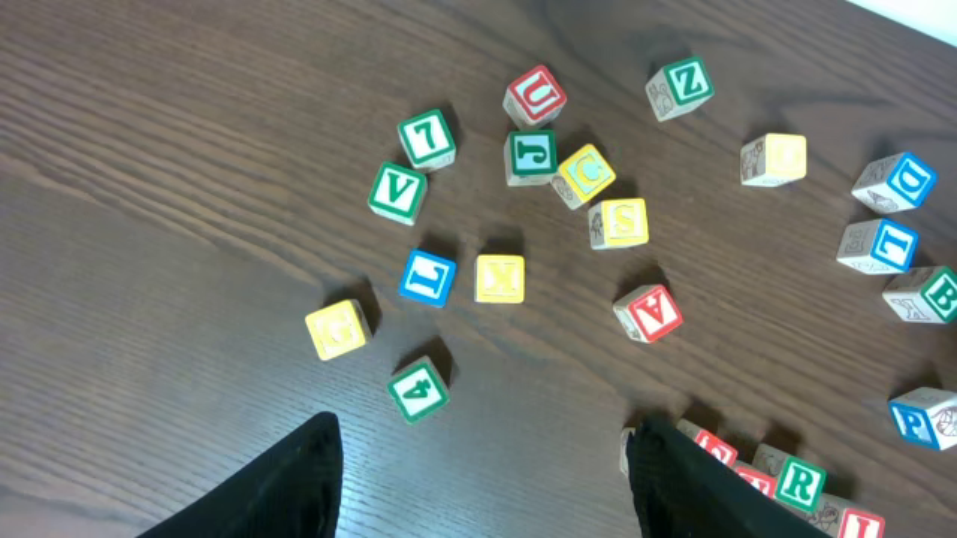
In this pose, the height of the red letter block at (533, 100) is 3.0 cm.
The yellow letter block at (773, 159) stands 3.0 cm high.
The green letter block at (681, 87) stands 3.0 cm high.
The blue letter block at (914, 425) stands 2.5 cm high.
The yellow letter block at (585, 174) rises 3.0 cm from the table.
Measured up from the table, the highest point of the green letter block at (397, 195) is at 3.0 cm.
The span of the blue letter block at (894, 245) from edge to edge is 3.1 cm.
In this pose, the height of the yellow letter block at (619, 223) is 3.0 cm.
